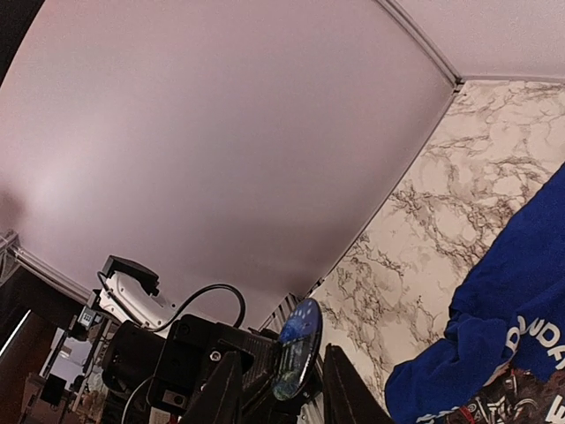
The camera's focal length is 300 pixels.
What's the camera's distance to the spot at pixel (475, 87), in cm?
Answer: 56.3
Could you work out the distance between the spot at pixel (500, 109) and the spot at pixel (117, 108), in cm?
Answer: 79.3
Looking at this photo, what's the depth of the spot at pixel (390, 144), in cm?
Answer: 70.9
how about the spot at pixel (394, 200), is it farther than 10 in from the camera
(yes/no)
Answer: yes
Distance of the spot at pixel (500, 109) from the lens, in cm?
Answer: 47.2
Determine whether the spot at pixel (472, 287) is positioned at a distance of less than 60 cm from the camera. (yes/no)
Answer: yes
